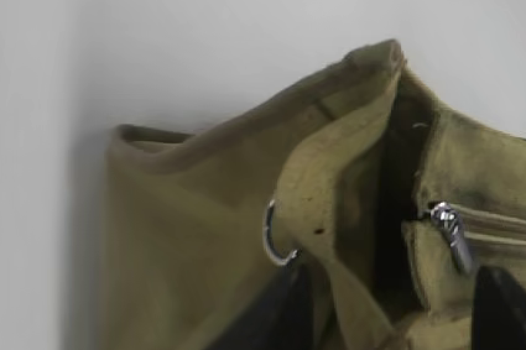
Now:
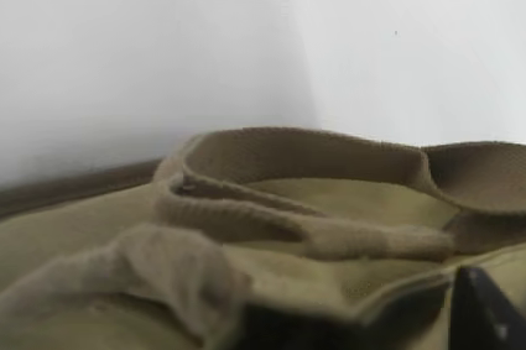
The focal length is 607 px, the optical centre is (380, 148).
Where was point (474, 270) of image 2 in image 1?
on the gripper
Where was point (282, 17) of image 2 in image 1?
hidden
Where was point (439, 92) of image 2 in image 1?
hidden
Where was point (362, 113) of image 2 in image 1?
hidden
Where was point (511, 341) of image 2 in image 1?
on the gripper
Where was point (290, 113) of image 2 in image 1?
hidden
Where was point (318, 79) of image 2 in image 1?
hidden
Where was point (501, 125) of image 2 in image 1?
hidden
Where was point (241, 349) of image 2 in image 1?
on the gripper
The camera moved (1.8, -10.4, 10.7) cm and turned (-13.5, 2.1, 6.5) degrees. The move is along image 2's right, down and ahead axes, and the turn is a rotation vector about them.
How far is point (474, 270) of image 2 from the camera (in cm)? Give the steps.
In image 1: it moves with the camera, so can't triangulate
Estimated depth: about 11.5 cm
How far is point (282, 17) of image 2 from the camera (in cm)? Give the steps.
In image 1: hidden, so can't triangulate
Estimated depth: about 37.4 cm
